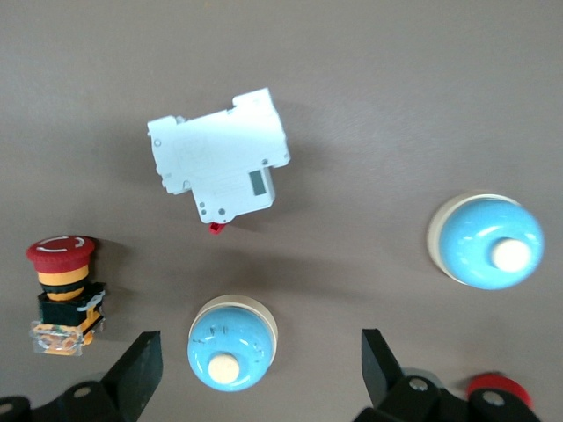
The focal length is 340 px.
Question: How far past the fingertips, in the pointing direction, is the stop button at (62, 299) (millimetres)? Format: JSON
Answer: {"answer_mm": 63}

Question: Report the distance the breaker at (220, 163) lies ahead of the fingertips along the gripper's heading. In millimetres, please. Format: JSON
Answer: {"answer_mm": 44}

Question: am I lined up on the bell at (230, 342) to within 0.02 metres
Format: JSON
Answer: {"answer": false}

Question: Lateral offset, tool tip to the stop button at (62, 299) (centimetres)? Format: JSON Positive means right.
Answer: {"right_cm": -14}

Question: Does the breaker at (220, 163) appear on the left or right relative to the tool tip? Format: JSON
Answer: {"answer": "left"}

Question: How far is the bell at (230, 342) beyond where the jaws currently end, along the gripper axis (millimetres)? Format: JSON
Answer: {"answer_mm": 52}

